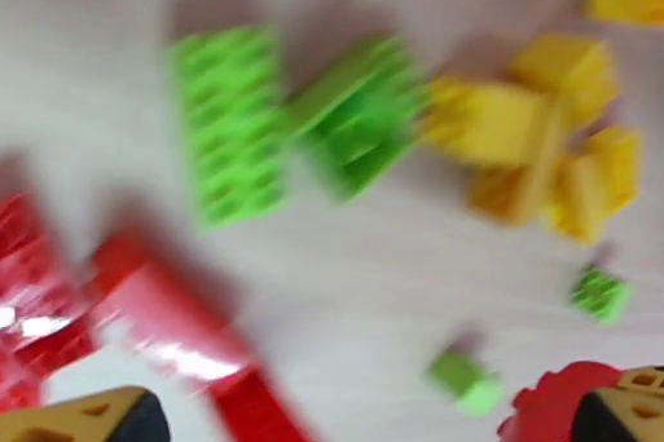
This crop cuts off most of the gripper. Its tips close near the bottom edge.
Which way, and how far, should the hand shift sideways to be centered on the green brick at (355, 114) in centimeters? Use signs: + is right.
-0.5

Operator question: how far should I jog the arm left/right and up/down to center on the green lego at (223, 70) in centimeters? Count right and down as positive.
[-4.6, -3.2]

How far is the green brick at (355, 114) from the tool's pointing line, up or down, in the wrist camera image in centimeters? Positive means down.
-1.7

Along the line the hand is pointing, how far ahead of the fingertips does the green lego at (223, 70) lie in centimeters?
10.1

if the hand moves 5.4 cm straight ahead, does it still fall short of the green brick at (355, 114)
yes

